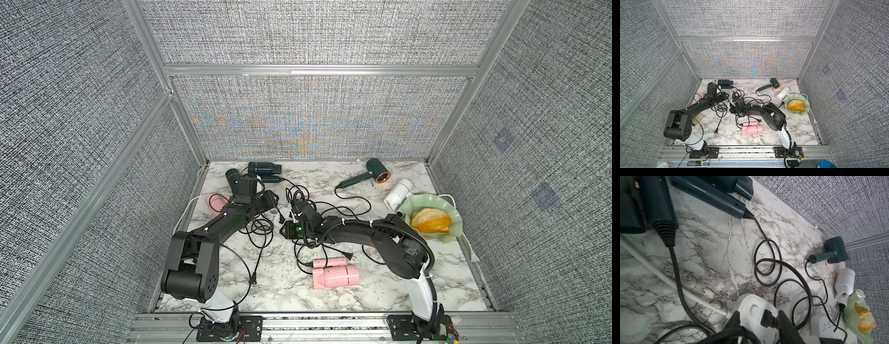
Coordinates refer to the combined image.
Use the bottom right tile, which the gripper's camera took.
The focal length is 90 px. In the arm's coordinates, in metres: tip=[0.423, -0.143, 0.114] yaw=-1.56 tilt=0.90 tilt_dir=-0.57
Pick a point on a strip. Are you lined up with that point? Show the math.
Strip: pixel (749, 300)
Spot straight below the gripper: (737, 306)
Error right in the image ≈ 0.018 m
Error up in the image ≈ 0.006 m
Image right, in the arm's axes = (cos(yaw), sin(yaw)) = (cos(-1.56), sin(-1.56)) = (0.011, -1.000)
Image up, in the arm's axes = (-sin(yaw), cos(yaw)) = (1.000, 0.011)
Move = error right × image right + error up × image up = 0.018 × (0.011, -1.000) + 0.006 × (1.000, 0.011) = (0.006, -0.018) m
New position = tip + move = (0.423, -0.143) + (0.006, -0.018) = (0.429, -0.161) m
Length of the move = √(0.006² + (-0.018)²) = 0.019 m
Lined up (within 0.02 m)? 0.019 < 0.02, so yes
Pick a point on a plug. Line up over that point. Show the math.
Plug: pixel (768, 319)
Spot straight below the gripper: (737, 306)
Error right in the image ≈ 0.044 m
Error up in the image ≈ -0.018 m
Image right, in the arm's axes = (cos(yaw), sin(yaw)) = (cos(-1.56), sin(-1.56)) = (0.011, -1.000)
Image up, in the arm's axes = (-sin(yaw), cos(yaw)) = (1.000, 0.011)
Move = error right × image right + error up × image up = 0.044 × (0.011, -1.000) + (-0.018) × (1.000, 0.011) = (-0.018, -0.044) m
New position = tip + move = (0.423, -0.143) + (-0.018, -0.044) = (0.405, -0.187) m
Length of the move = √((-0.018)² + (-0.044)²) = 0.048 m
Already lined up (within 0.02 m)? 0.048 ≥ 0.02, so no
